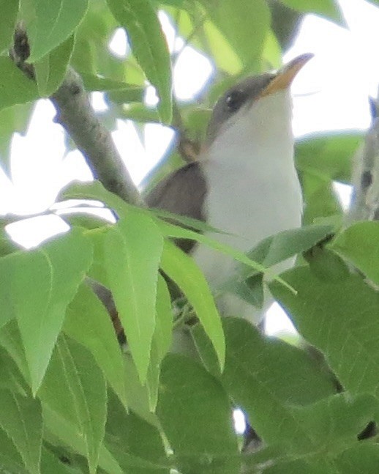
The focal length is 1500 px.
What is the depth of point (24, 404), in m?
0.532
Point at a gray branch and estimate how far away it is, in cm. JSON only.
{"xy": [83, 124], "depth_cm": 67.1}
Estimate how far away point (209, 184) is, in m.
0.857
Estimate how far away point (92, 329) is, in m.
0.529
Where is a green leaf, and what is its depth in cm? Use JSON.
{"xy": [134, 280], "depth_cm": 49.8}
